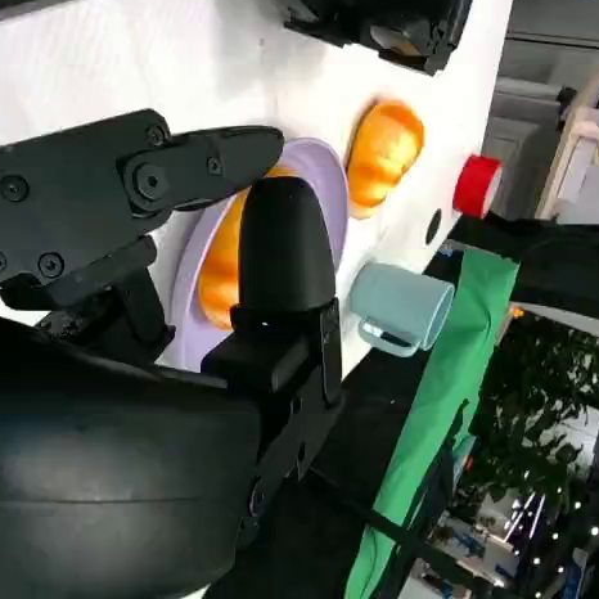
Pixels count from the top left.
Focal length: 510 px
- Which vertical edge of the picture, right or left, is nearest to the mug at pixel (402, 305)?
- right
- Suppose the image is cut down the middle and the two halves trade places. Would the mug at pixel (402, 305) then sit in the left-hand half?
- yes
